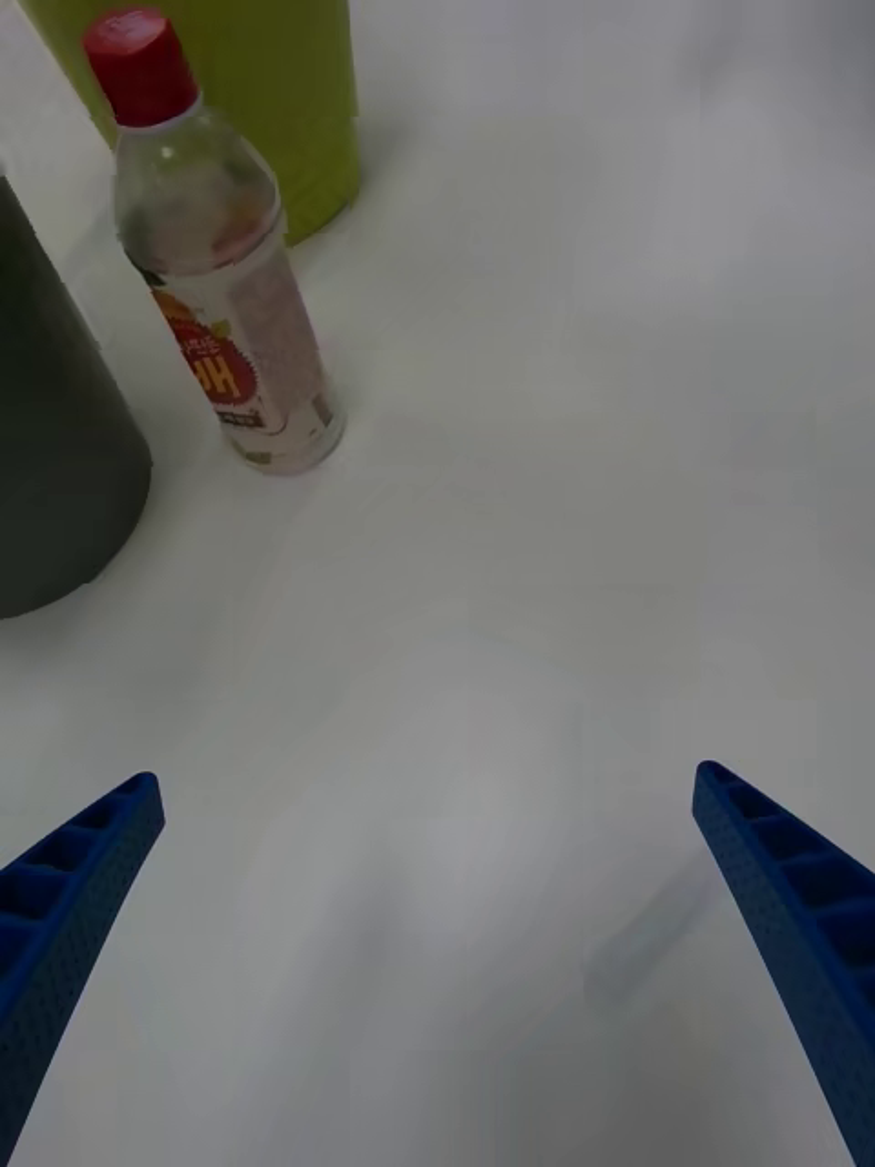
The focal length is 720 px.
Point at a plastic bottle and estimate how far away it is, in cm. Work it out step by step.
Pixel: (219, 265)
Opposite edges: (131, 264), (282, 223)
Span in pixels = sqrt((282 - 131)**2 + (264 - 223)**2) = 156 px
Physical span ~ 6.3 cm
Distance = focal length * physical span / span in pixels = 720 * 6.3 / 156 = 29.1 cm
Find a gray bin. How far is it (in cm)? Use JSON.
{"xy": [51, 447], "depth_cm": 32.0}
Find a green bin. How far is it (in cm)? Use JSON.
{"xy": [256, 92], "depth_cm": 39.1}
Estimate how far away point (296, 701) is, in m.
0.351
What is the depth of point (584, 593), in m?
0.360
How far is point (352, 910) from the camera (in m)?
0.310
